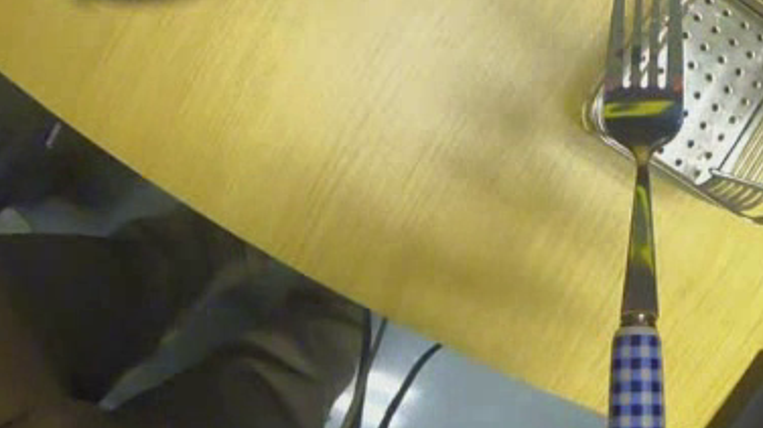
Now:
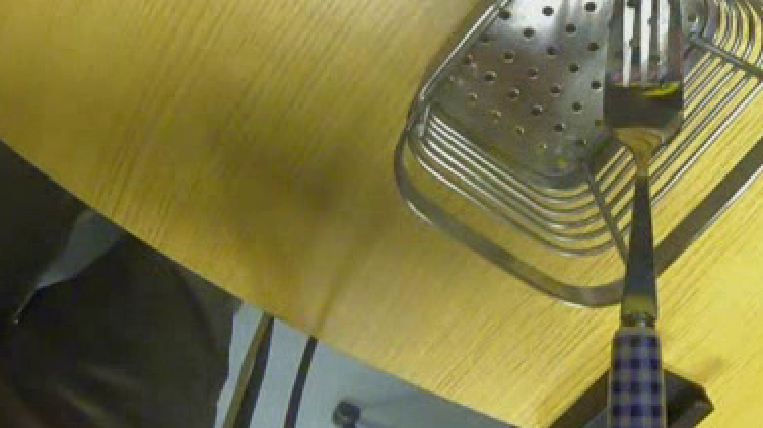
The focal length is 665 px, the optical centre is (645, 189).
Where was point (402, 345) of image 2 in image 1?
[572, 362]
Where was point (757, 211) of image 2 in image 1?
out of view
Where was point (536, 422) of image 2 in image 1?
out of view
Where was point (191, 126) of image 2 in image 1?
[378, 172]
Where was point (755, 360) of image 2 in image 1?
out of view
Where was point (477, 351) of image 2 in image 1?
hidden
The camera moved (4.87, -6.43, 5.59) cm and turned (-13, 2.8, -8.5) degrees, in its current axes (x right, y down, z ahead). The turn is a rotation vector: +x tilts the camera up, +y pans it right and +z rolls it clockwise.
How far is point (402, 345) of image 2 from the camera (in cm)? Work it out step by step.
Same point in image 1: (572, 362)
Lens distortion: too large to triangulate
Depth: about 28.4 cm
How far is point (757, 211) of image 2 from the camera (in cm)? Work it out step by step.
Same point in image 1: out of view, so can't triangulate
Depth: about 29.5 cm
